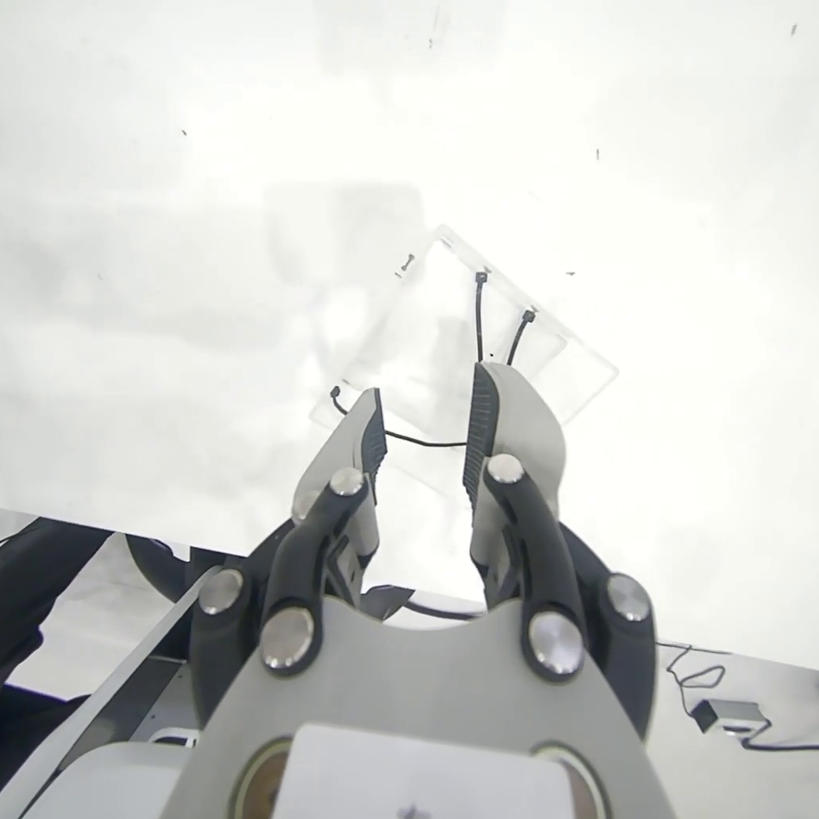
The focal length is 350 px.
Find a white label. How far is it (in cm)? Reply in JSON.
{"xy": [347, 779], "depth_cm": 4.4}
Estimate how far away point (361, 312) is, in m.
0.17
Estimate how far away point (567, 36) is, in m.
0.13
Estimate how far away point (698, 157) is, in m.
0.15
